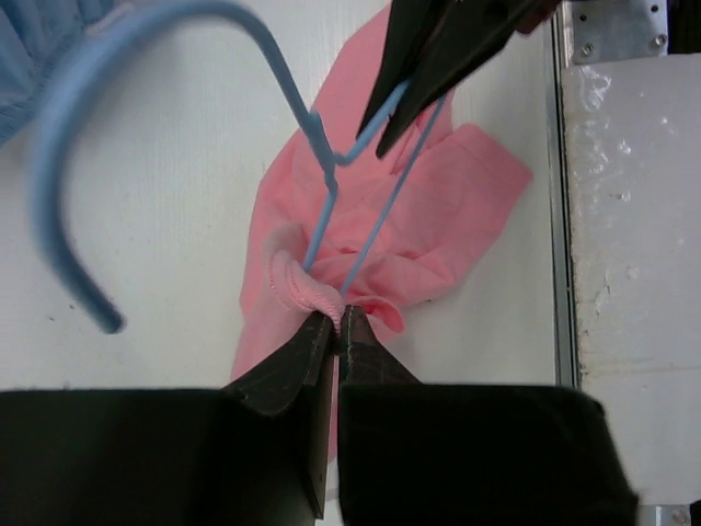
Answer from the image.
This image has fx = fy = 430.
Operator: Locate a light-blue garment and estimate the distance from the camera (millimetres). It may not be in the frame, in which case answer 'N/A'.
Robot: <33, 55>, 341 mm
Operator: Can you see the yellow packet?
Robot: No.
